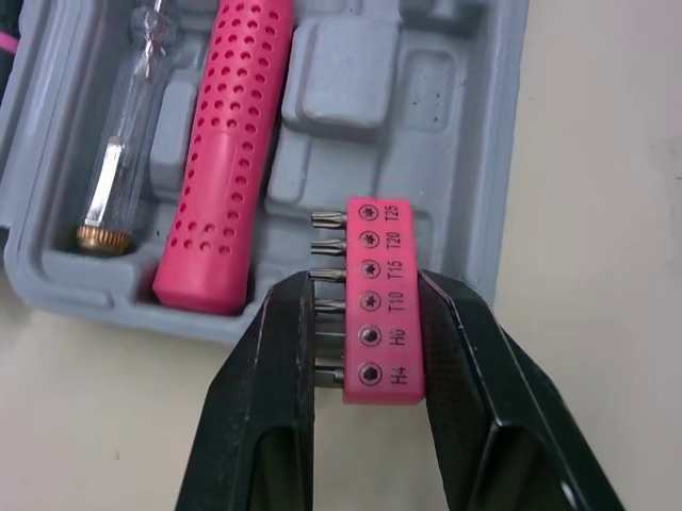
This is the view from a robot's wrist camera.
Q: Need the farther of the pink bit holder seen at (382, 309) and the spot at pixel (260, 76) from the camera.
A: the spot at pixel (260, 76)
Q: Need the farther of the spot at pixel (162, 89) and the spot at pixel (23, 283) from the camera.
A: the spot at pixel (162, 89)
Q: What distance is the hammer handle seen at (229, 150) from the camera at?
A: approx. 4.2 inches
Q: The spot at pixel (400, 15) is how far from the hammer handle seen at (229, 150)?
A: approx. 2.6 inches
